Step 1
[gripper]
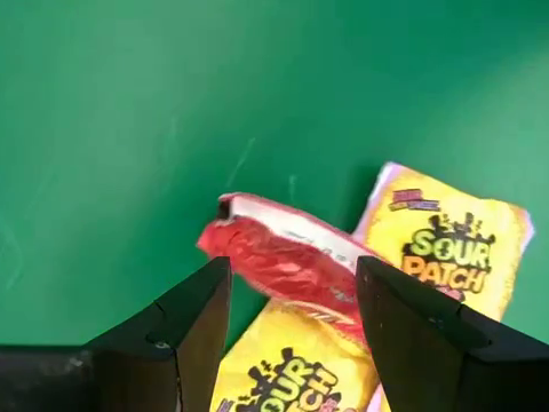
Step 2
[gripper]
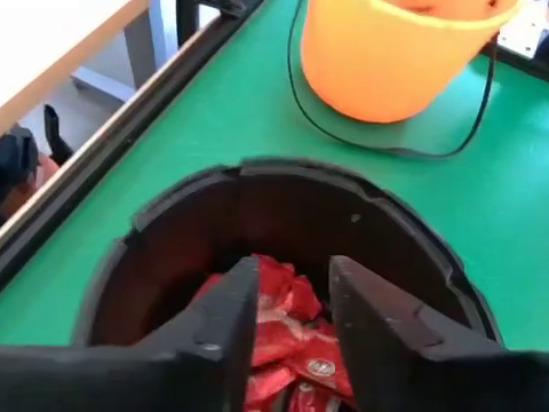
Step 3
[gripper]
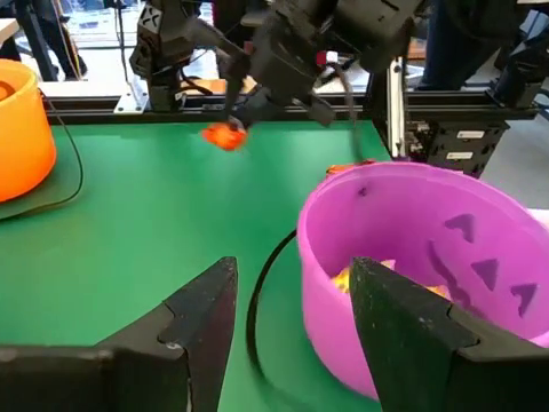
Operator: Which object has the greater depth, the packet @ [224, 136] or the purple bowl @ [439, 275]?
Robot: The packet
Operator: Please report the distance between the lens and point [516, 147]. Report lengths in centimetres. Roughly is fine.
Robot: 214cm
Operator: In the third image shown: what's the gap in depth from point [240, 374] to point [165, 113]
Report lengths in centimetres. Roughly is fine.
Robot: 30cm
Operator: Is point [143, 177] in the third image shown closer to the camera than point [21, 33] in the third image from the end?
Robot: No
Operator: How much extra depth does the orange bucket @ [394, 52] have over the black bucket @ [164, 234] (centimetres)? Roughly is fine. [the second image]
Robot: 11cm
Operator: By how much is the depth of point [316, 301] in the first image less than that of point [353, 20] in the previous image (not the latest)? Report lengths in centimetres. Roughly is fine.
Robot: 16cm
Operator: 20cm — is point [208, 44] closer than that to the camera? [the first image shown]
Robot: Yes
